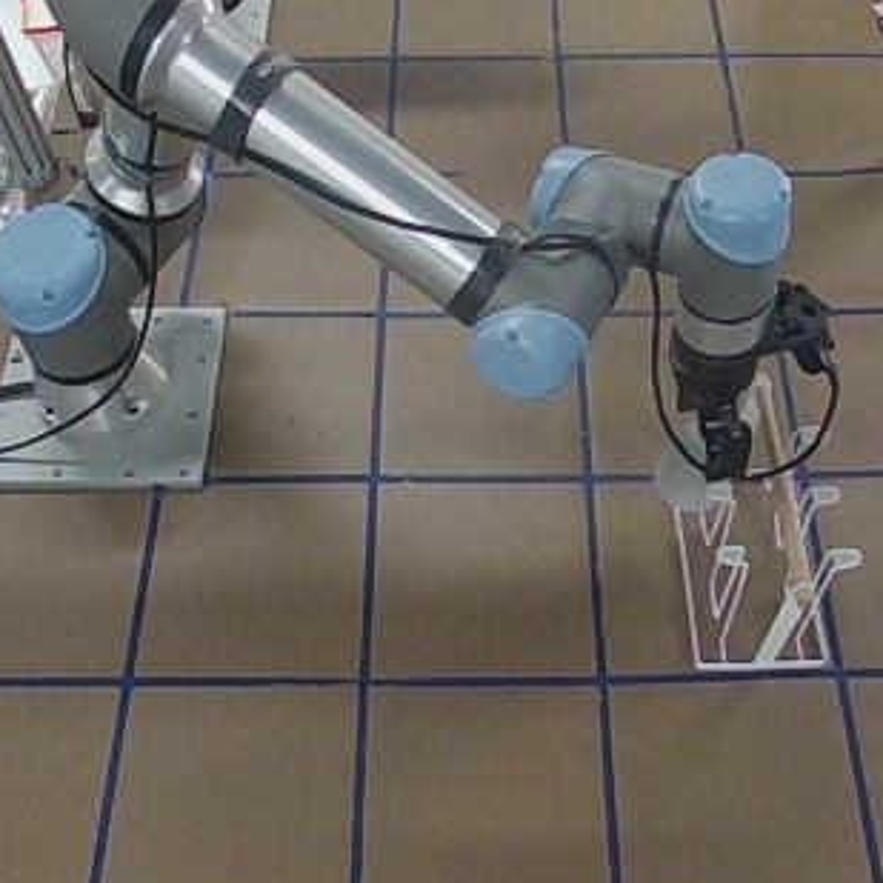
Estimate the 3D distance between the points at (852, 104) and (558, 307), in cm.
98.9
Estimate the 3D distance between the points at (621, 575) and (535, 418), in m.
0.22
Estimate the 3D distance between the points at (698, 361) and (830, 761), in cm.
41.7
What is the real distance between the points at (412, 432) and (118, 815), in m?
0.51
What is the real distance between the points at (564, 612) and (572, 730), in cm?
12.6
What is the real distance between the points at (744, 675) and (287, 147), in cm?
66.6
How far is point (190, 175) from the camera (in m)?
1.07
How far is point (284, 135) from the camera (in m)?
0.71
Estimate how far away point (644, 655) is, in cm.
107.0
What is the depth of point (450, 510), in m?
1.16
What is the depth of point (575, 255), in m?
0.76
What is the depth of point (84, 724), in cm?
104.0
